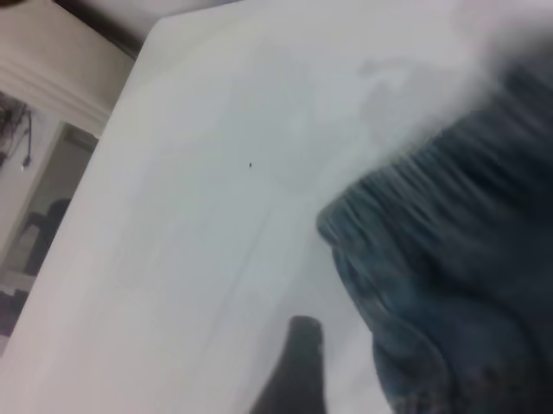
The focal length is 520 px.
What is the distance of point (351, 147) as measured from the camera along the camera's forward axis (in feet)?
1.235

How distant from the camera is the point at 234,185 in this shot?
473 millimetres

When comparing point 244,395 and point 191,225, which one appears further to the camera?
point 191,225

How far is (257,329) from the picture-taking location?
0.381 m

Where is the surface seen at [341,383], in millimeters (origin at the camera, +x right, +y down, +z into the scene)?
(41, 101, 310)

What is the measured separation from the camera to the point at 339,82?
1.360 feet

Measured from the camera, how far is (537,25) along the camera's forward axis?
0.981ft

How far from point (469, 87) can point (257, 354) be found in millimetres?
224

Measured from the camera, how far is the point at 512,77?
0.298 m

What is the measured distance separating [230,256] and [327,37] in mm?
204

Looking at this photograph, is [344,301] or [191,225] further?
[191,225]

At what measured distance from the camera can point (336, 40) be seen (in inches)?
17.25

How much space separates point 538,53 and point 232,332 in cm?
27.5

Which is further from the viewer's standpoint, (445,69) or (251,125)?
(251,125)

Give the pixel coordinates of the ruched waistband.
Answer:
(407, 207)

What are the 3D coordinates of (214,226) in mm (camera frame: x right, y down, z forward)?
(-52, 13, 474)

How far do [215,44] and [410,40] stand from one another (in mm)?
306

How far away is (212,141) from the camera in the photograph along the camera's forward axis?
537mm
